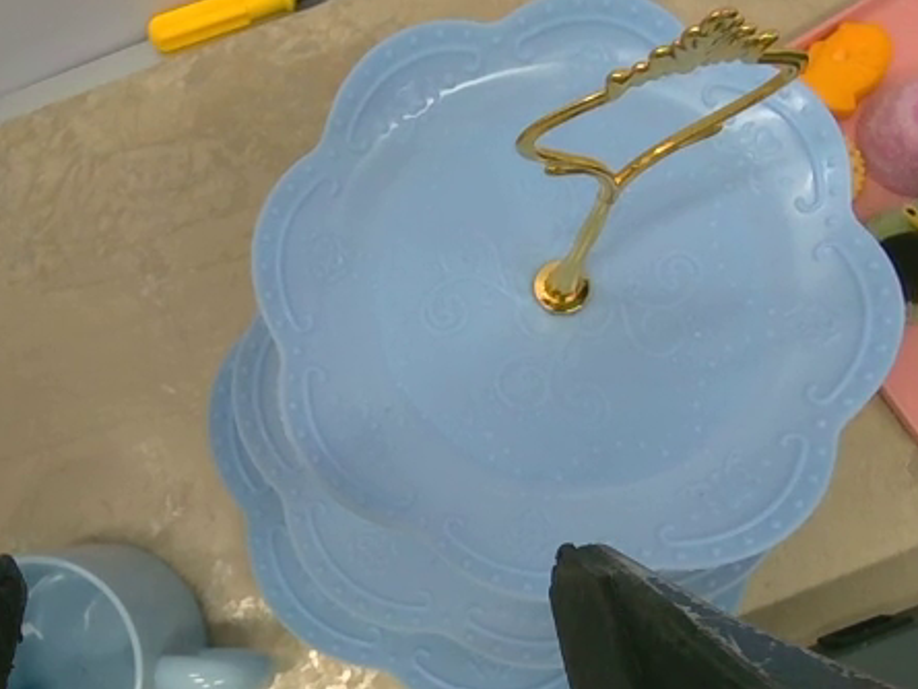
1. If you number the objects in this photo along a horizontal line so that the mug seen at (87,685) gets a larger number than the yellow screwdriver seen at (240,7), do you start counting from the right or left?
right
2. Tap the yellow screwdriver seen at (240,7) on its side nearest the mug seen at (87,685). Does it scoot right or left as the camera sees it?
right
